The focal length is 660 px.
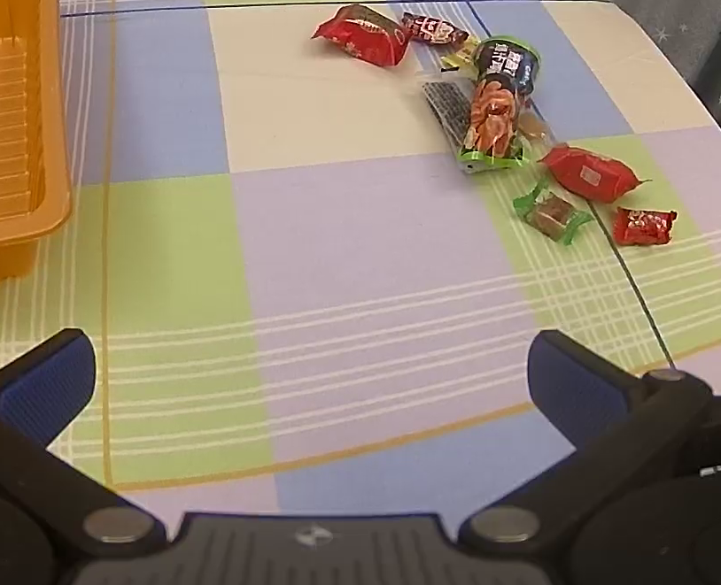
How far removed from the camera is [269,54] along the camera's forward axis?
43.9 cm

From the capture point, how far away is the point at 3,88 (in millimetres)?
376

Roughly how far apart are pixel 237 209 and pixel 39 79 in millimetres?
130

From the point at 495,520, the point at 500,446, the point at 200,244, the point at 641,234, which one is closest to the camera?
the point at 495,520

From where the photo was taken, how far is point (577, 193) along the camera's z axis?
406 mm

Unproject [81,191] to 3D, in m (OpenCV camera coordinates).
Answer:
(-0.157, -0.054, 0.346)

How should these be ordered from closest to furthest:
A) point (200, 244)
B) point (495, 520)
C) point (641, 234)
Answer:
point (495, 520)
point (200, 244)
point (641, 234)

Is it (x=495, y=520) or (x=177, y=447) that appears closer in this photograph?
(x=495, y=520)

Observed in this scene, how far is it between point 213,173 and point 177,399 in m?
0.143

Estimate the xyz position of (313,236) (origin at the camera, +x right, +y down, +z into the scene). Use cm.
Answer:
(-2.5, -3.0, 35.8)

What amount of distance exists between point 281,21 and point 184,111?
0.124m

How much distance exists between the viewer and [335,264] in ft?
1.148

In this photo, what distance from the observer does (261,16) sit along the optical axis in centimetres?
46.3

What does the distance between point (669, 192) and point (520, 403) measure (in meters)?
0.211

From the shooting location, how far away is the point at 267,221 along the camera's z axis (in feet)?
1.173

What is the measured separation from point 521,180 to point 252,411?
22.6cm

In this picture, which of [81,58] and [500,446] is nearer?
[500,446]

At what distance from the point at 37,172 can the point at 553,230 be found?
28.7 cm

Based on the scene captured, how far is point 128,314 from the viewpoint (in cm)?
31.0

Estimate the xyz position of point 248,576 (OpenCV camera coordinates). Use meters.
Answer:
(-0.010, 0.027, 0.058)

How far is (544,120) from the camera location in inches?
17.62

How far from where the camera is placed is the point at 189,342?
1.012 feet
